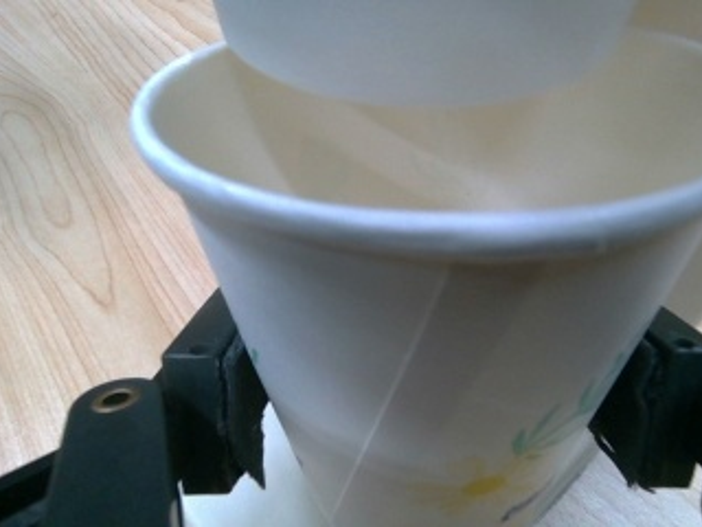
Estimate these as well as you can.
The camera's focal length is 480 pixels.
Tell me how far into the scene the lowest flower-printed white paper cup at pixel (x=442, y=330) sits, measured from the camera.
(A) 20.7 centimetres
(B) 12.2 centimetres
(C) 7.2 centimetres
(D) 4.3 centimetres
D
which of the spot at pixel (x=499, y=449) and the spot at pixel (x=38, y=444) does the camera see from farther away
(A) the spot at pixel (x=38, y=444)
(B) the spot at pixel (x=499, y=449)
A
I'd like to know how much farther the spot at pixel (x=608, y=475) is than the spot at pixel (x=301, y=411) from where the camera is.
(A) 0.8 centimetres
(B) 1.5 centimetres
(C) 5.2 centimetres
(D) 2.8 centimetres
C
How far is the spot at pixel (x=301, y=411) to the lowest flower-printed white paper cup at pixel (x=442, y=330)?
(A) 0.8 centimetres
(B) 1.5 centimetres
(C) 2.9 centimetres
(D) 0.4 centimetres
C
distance camera the spot at pixel (x=556, y=497)
(A) 22.6 centimetres
(B) 11.3 centimetres
(C) 45.2 centimetres
B
